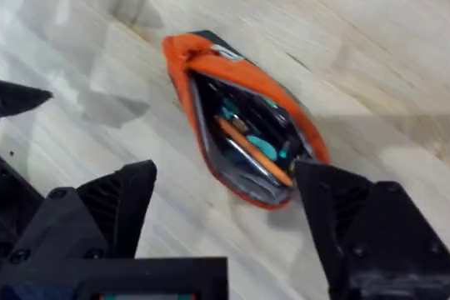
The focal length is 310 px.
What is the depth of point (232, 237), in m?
0.398
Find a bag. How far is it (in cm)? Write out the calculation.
Position in the image: (257, 133)
Edges: (162, 43), (292, 175)
Span in pixels = sqrt((292 - 162)^2 + (175 - 43)^2) = 185 px
Actual span: about 20.2 cm
Distance = focal length * actual span / span in pixels = 310 * 20.2 / 185 = 33.8 cm
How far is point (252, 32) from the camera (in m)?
0.373
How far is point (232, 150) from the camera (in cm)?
35.2
